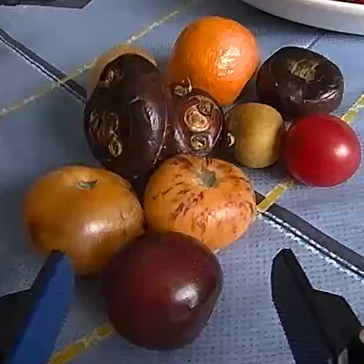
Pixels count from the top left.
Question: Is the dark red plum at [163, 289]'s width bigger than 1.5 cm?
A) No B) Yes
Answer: B

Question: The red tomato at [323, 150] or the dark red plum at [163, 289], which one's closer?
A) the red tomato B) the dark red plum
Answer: B

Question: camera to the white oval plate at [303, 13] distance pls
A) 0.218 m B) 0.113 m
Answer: A

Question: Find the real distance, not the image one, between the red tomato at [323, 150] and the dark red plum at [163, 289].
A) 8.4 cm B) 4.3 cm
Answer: A

